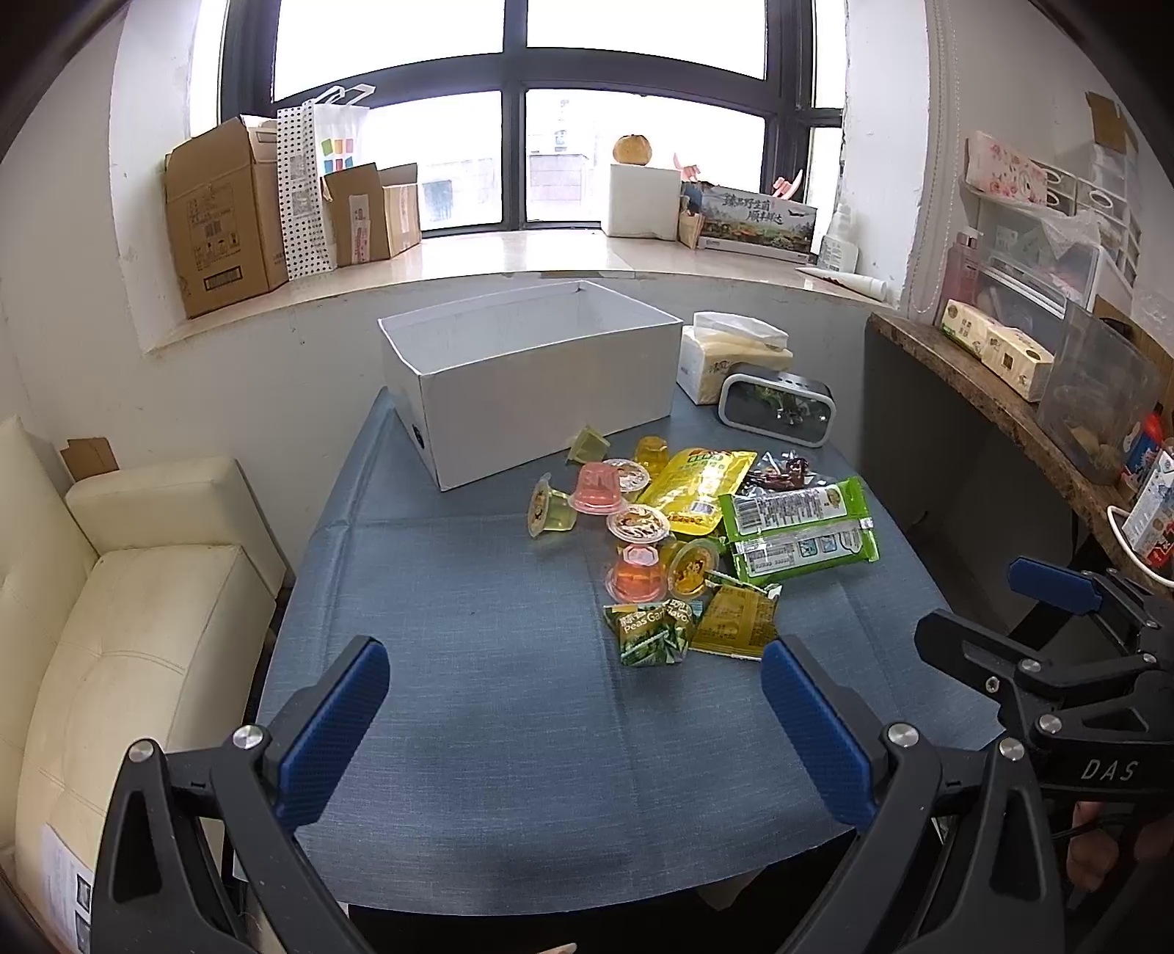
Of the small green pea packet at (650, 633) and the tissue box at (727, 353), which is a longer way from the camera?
It's the tissue box.

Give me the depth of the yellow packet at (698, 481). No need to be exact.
38 cm, roughly.

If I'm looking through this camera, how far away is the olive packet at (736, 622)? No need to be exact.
The depth is 29 cm.

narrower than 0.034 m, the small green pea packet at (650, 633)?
Nope

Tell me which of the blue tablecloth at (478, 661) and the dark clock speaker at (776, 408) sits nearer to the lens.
The blue tablecloth is in front.

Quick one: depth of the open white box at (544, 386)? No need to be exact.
Roughly 40 cm.

